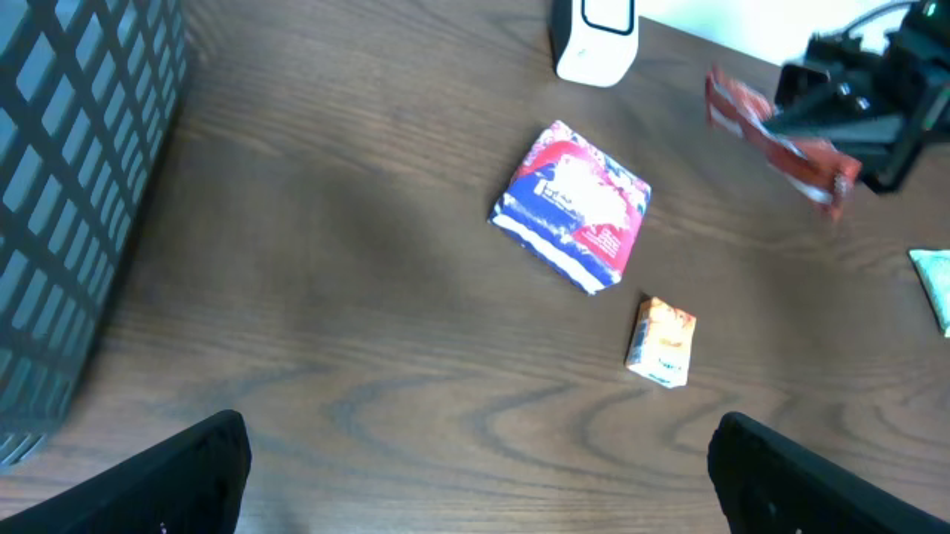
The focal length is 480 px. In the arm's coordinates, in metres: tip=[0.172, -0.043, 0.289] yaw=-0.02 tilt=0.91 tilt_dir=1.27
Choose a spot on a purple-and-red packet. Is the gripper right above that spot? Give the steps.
Purple-and-red packet: pixel (572, 202)
Spot straight below the gripper: (333, 462)
Error right in the image ≈ 0.188 m
Error up in the image ≈ 0.236 m
Image right, in the arm's axes = (cos(yaw), sin(yaw)) = (cos(-0.02), sin(-0.02)) = (1.000, -0.020)
Image up, in the arm's axes = (-sin(yaw), cos(yaw)) = (0.020, 1.000)
Move = error right × image right + error up × image up = 0.188 × (1.000, -0.020) + 0.236 × (0.020, 1.000) = (0.193, 0.232) m
Target = tip + move = (0.172, -0.043) + (0.193, 0.232) = (0.365, 0.189) m
Length of the move = √(0.193² + 0.232²) = 0.302 m
Lined up (within 0.02 m)? 0.302 ≥ 0.02, so no
